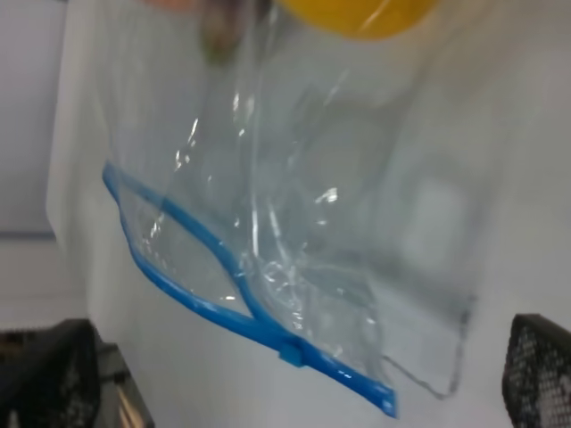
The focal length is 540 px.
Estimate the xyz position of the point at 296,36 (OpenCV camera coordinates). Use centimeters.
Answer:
(0.7, -9.8, 29.1)

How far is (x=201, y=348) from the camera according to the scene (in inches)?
14.55

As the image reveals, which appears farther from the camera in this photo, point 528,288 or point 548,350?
point 528,288

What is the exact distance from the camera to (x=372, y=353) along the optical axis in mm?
228

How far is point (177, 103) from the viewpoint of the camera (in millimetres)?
435

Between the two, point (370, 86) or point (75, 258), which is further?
point (75, 258)

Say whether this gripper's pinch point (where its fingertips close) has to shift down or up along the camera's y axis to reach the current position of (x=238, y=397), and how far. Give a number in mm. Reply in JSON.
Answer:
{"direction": "down", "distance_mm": 77}

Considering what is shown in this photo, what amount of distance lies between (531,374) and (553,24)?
0.378 feet

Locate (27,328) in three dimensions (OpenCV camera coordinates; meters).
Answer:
(-0.725, 0.315, 1.538)

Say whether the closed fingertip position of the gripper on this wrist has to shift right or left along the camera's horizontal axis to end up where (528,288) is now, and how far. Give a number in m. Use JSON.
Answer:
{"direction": "right", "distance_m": 0.072}

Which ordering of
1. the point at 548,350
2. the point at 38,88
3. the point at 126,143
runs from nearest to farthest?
the point at 548,350
the point at 126,143
the point at 38,88

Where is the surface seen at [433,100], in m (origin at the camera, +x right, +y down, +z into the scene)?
(0.057, -0.045, 0.207)

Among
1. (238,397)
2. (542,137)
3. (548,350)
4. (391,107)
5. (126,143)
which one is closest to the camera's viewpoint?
(548,350)

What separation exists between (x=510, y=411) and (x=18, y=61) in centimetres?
87.1

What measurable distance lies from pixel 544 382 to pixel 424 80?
5.42 inches

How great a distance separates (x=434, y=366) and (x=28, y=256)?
4.529 ft

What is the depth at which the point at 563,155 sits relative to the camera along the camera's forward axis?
0.164 metres

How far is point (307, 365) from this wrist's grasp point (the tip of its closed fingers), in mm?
143

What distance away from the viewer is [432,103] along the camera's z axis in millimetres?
208

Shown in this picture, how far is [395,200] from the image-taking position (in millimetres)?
221

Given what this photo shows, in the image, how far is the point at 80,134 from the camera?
2.359 feet

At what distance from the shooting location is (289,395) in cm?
27.9

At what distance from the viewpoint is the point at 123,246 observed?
535mm

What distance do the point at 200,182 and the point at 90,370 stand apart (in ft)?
0.919

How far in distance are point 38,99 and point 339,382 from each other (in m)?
0.791

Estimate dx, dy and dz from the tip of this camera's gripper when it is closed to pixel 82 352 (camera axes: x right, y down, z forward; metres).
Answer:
(-0.045, -0.003, -0.010)

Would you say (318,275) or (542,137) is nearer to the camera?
(542,137)
